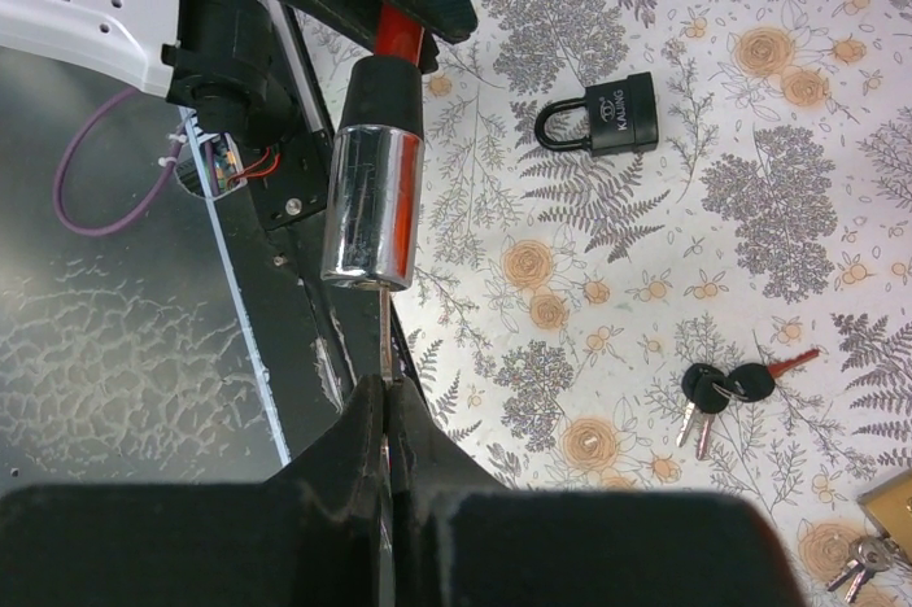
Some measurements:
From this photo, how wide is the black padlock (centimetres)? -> About 5.4 cm.
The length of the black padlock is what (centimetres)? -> Around 8.7 cm long.
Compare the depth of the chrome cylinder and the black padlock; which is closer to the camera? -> The chrome cylinder is nearer.
